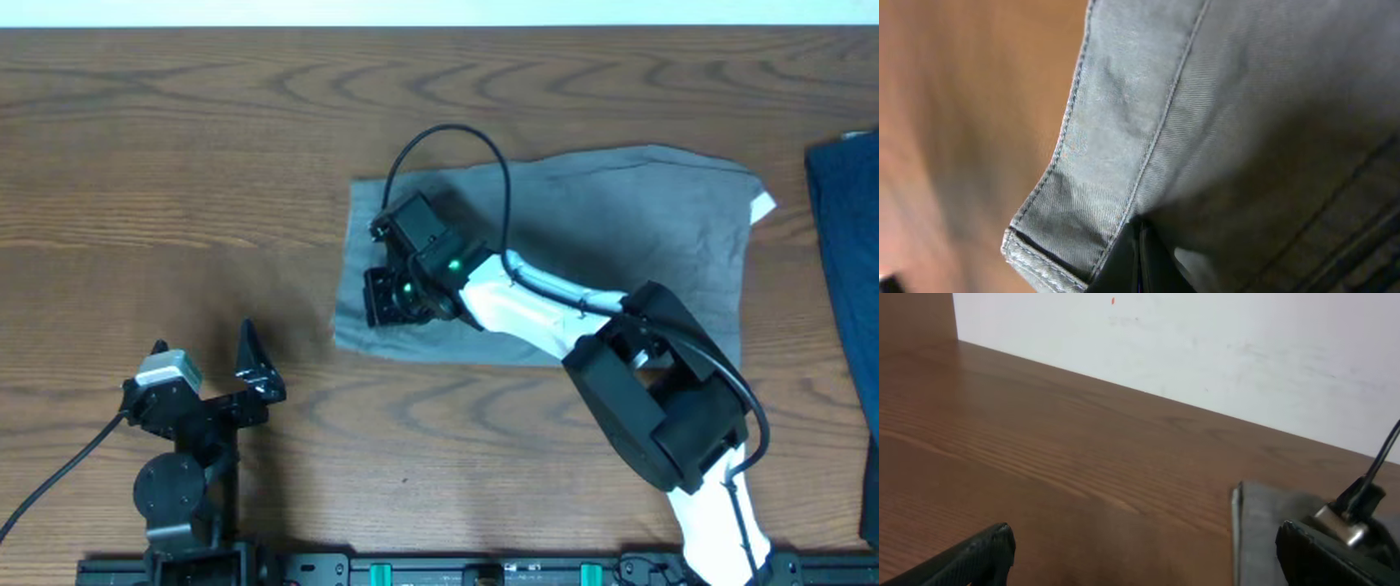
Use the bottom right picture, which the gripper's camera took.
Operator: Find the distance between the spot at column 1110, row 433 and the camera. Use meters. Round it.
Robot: 0.44 meters.
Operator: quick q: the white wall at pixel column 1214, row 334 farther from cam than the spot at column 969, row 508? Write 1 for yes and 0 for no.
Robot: 1
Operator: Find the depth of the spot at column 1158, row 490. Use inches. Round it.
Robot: 14 inches.
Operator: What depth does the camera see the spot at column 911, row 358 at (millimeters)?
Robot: 509 millimeters.
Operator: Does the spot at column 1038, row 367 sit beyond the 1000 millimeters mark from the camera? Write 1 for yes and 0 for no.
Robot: 0
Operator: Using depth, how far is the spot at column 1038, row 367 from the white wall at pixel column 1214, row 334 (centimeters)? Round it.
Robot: 37 centimeters.
